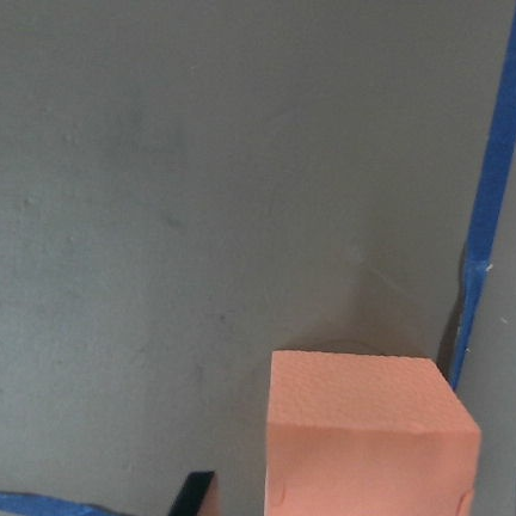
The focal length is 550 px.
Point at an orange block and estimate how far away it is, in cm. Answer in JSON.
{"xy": [375, 442], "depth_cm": 14.9}
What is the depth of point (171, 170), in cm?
18.7
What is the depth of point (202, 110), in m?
0.184
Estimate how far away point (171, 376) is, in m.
0.203
